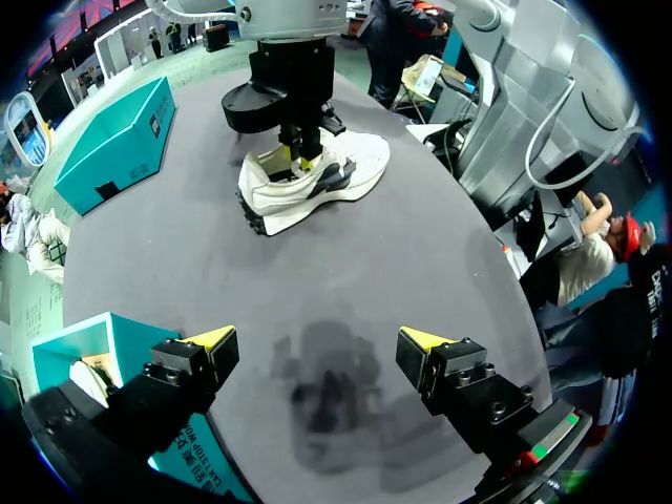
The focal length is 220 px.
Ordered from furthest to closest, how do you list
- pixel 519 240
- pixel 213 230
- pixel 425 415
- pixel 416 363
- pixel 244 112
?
pixel 519 240 > pixel 213 230 > pixel 425 415 > pixel 244 112 > pixel 416 363

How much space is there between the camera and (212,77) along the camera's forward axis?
62.8 cm

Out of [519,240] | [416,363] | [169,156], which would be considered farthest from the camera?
[519,240]

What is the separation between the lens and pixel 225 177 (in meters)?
0.375

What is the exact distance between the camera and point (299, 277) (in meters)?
0.308

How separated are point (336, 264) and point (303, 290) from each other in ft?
0.200

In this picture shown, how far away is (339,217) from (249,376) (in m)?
0.273

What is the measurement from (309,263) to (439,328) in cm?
22.1

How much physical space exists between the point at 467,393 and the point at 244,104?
0.242 metres

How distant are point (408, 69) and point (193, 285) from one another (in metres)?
2.395

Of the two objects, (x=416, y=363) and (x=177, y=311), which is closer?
(x=416, y=363)

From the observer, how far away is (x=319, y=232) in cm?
34.2

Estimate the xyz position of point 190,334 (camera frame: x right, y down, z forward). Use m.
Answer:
(-0.194, 0.117, 0.253)

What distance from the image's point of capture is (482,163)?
1.928 feet

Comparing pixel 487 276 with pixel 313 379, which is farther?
pixel 487 276

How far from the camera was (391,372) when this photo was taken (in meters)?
0.261

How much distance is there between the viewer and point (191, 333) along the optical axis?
25.4 centimetres

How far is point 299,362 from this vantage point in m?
0.258

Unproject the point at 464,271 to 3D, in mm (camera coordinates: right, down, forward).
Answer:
(238, 35, 337)

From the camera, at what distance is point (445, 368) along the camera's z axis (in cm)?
6.3

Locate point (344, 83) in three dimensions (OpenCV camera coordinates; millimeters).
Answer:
(56, -580, 605)

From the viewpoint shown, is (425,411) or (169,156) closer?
(425,411)

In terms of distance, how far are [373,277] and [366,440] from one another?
240 mm
